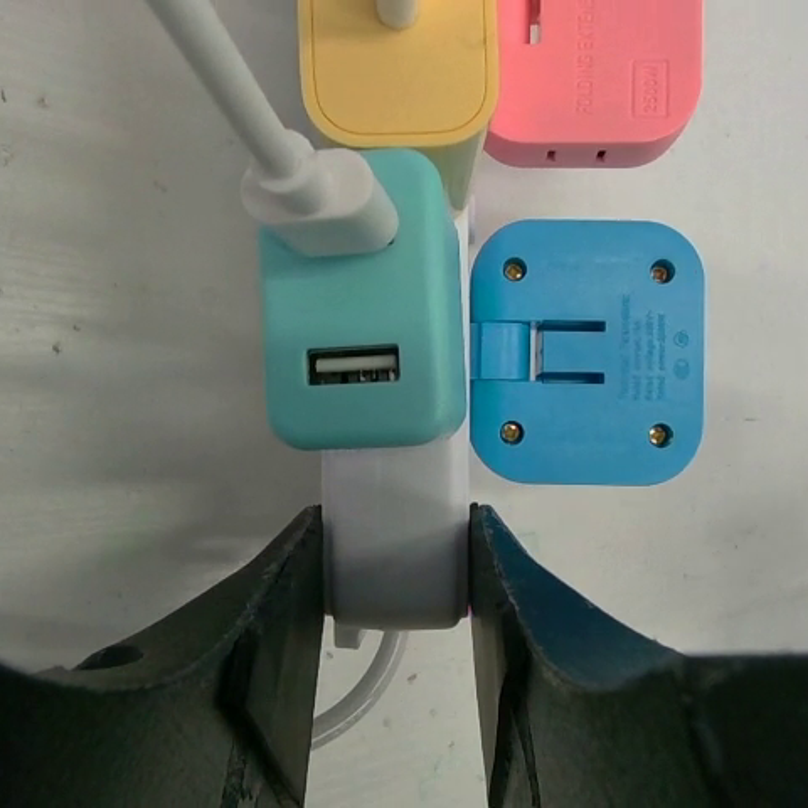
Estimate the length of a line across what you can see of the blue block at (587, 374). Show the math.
Real span ≈ 6.4 cm
Opposite edges: (586, 483), (589, 221)
Span in the image = √((589 − 586)² + (483 − 221)²) = 262 px
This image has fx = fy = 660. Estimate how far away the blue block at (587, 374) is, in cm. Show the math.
Distance from the camera = focal length × real span ÷ span in the image = 660 × 6.4 ÷ 262 = 16.1 cm
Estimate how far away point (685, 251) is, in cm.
16.0
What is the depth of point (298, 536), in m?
0.124
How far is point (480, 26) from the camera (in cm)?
11.7
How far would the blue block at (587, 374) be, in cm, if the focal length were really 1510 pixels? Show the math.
Distance from the camera = focal length × real span ÷ span in the image = 1510 × 6.4 ÷ 262 = 36.9 cm
